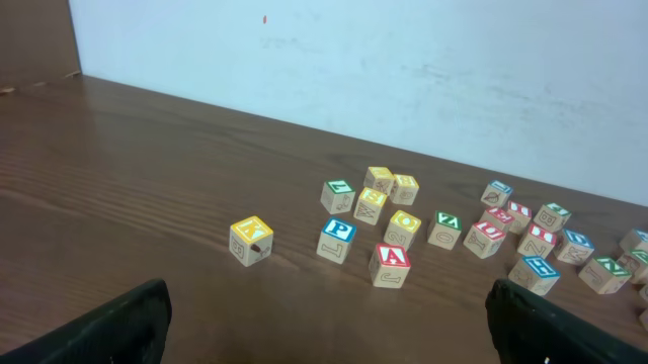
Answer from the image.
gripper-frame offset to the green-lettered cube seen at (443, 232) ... 0.14m to the right, 0.15m down, 0.24m forward
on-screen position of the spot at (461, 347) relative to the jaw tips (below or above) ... below
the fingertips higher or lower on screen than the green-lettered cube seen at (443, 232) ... lower
